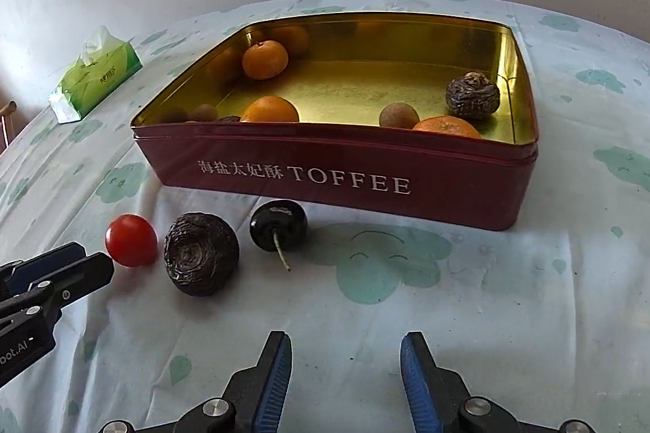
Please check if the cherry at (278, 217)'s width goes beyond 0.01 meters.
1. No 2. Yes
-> 2
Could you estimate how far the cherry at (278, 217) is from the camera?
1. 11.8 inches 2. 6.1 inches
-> 2
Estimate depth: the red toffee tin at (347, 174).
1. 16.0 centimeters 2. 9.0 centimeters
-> 1
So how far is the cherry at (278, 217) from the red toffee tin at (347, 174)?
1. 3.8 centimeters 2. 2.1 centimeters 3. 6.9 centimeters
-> 1
